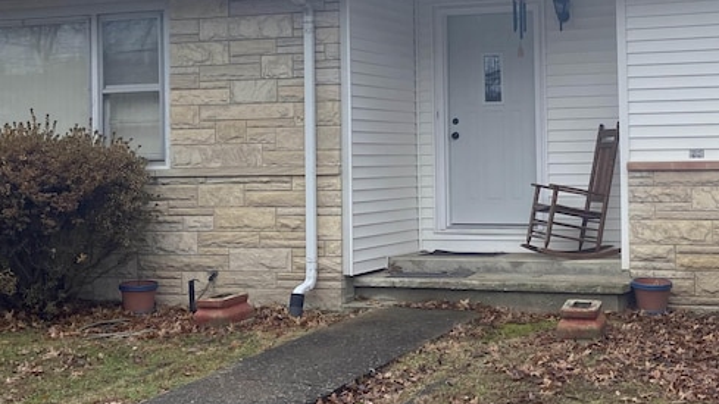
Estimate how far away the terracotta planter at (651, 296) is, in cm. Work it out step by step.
Edge pixels: (630, 286), (672, 286)
Real size ≈ 29.3 cm
Apparent size = 672 − 630 = 42 px
Focal length ≈ 1020 px
Depth = focal length × real size ÷ apparent size = 1020 × 29.3 ÷ 42 = 711.6 cm
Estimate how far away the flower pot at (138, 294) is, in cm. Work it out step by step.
Edge pixels: (119, 291), (157, 291)
Real size ≈ 29.4 cm
Apparent size = 157 − 119 = 38 px
Depth = focal length × real size ÷ apparent size = 1020 × 29.4 ÷ 38 = 789.2 cm
